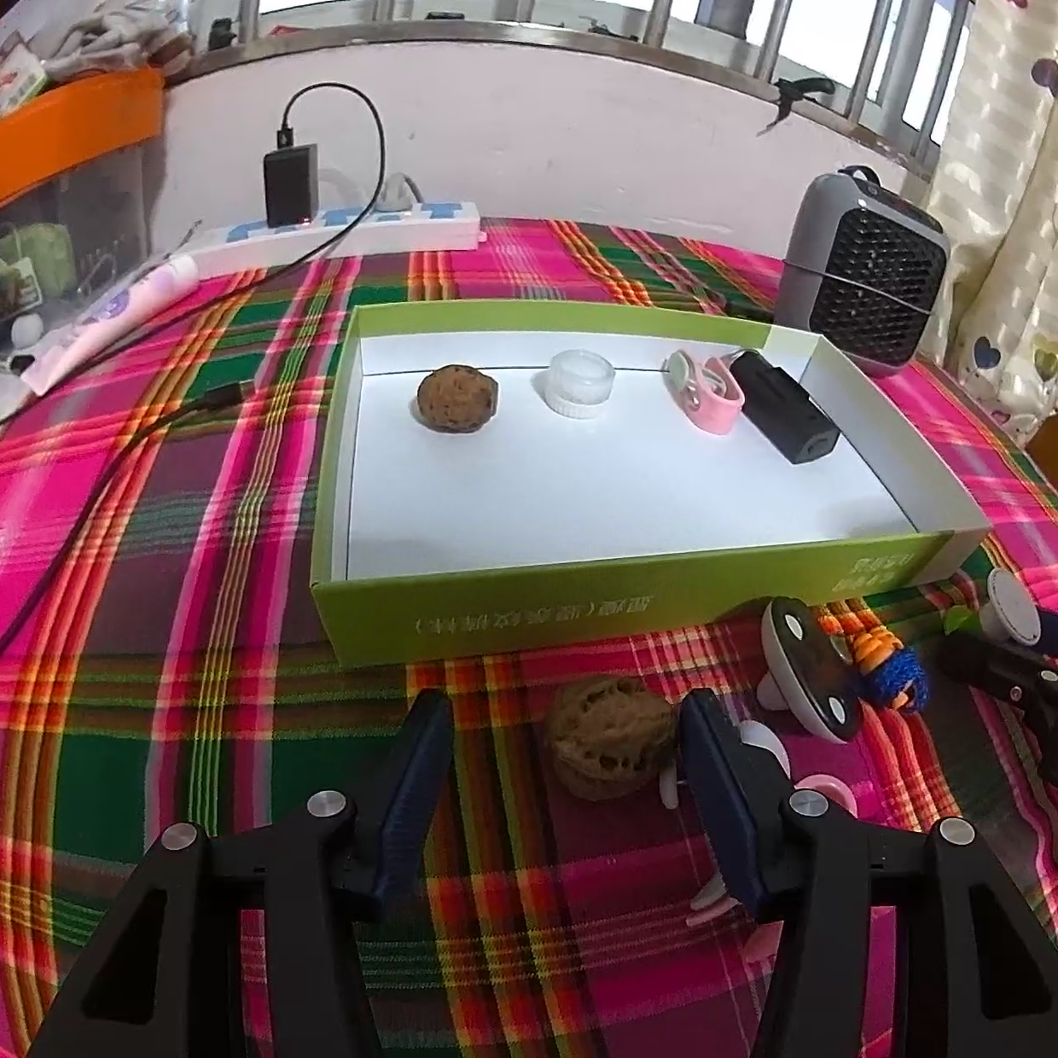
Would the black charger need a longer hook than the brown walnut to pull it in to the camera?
Yes.

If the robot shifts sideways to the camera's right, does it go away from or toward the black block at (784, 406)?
Toward.

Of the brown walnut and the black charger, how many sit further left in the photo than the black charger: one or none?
None.

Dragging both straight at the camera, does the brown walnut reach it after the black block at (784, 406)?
No.

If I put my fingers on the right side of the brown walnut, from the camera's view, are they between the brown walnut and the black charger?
No.

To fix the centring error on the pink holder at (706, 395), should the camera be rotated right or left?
Right.

